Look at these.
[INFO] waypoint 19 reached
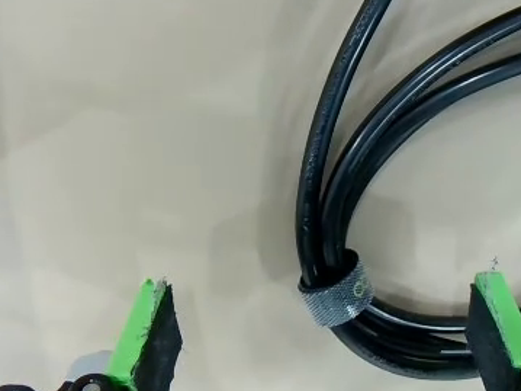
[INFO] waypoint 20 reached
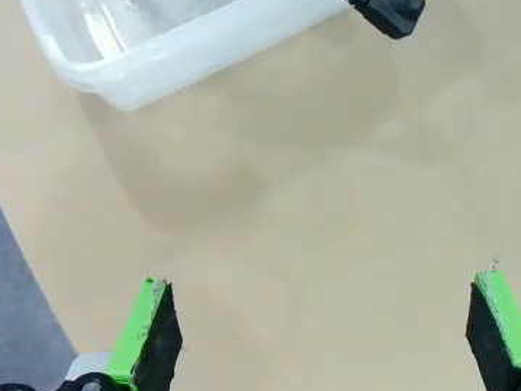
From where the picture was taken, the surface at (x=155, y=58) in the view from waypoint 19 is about 6 in away.
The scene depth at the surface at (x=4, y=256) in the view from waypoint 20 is 50 in.
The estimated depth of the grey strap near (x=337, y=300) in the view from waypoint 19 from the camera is 6 in.
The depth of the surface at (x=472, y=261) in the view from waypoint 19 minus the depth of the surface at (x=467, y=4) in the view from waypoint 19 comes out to 1 in.
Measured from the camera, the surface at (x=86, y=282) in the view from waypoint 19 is 7 in away.
